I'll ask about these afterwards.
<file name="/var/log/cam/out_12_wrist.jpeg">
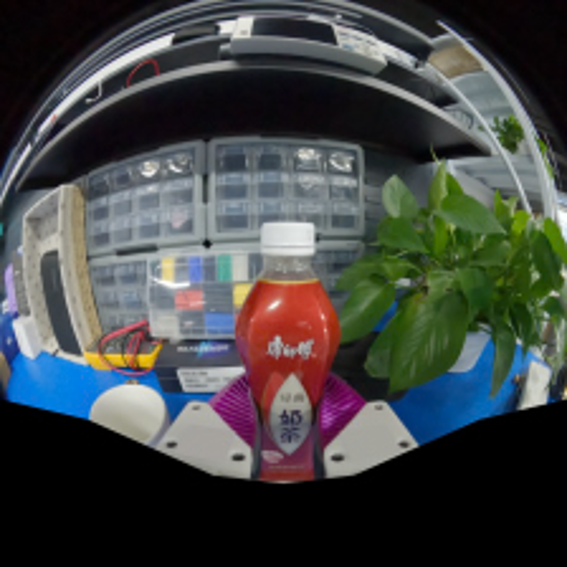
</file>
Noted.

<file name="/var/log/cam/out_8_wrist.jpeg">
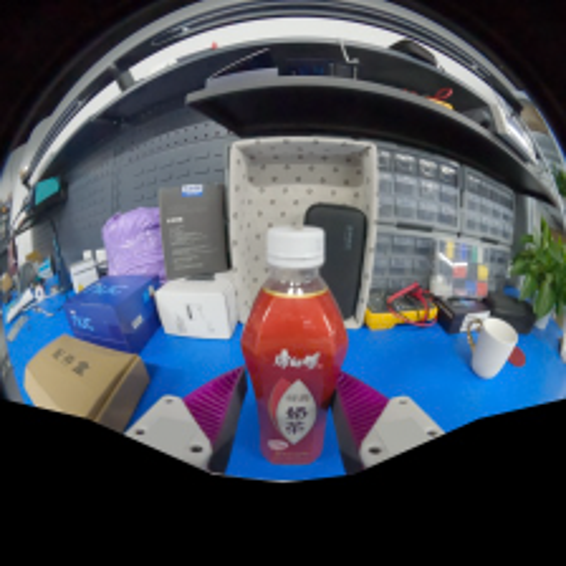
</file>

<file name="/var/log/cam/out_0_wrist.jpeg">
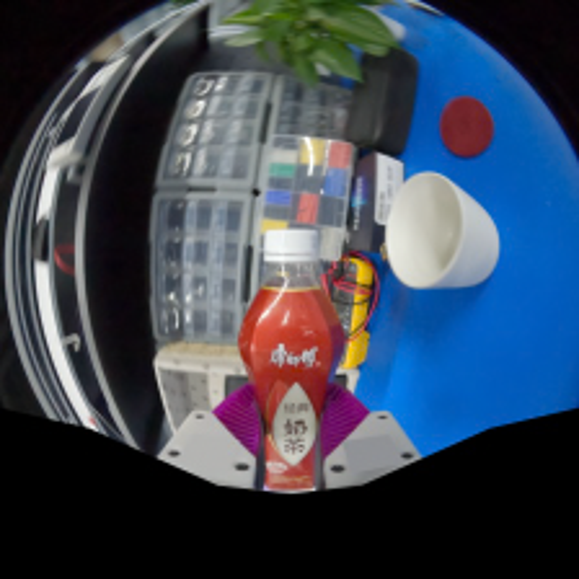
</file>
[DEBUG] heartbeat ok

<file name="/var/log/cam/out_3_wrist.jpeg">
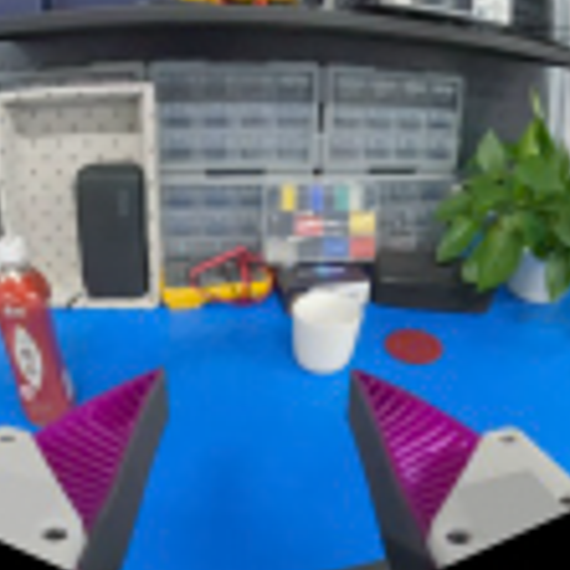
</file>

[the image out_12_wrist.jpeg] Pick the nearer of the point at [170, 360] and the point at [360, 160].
The point at [170, 360].
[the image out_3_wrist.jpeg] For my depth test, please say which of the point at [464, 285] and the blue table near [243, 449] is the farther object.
The point at [464, 285].
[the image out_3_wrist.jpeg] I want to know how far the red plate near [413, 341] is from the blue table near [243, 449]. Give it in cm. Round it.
Approx. 32 cm.
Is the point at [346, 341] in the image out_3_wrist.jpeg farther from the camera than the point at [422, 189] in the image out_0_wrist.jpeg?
Yes.
